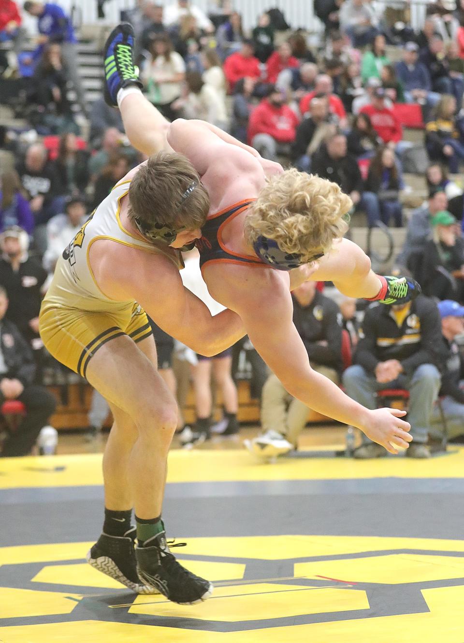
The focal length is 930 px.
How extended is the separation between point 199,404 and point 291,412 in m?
0.88

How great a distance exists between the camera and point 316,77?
1191 centimetres

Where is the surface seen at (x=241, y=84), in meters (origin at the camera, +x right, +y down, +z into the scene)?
(0.12, -2.88, 11.26)

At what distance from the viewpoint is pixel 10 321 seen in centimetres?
745

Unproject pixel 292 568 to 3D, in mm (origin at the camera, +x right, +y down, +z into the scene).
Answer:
(226, 921, 3453)

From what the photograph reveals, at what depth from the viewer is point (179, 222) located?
2.70 meters

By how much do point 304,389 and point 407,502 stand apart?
7.21 ft

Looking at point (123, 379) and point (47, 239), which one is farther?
point (47, 239)

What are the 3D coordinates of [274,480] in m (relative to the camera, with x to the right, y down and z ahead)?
(0.26, 0.98, 5.70)

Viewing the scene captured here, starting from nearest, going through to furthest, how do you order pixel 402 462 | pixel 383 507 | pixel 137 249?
pixel 137 249
pixel 383 507
pixel 402 462

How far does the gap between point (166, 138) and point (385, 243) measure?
6.86 meters

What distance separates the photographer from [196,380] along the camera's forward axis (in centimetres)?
736

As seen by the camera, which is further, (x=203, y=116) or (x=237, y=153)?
(x=203, y=116)

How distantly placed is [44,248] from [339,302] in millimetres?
2740

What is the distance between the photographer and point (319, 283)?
7.73m

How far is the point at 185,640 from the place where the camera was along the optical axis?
261 centimetres

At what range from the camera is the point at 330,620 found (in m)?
2.71

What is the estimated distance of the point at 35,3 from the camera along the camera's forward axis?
11.7 metres

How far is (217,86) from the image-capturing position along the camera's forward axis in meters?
10.9

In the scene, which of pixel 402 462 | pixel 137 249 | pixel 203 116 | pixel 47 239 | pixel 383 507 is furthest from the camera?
pixel 203 116

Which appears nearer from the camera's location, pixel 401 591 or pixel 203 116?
pixel 401 591

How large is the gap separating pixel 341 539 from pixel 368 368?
2894 mm

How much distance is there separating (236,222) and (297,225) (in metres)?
0.30
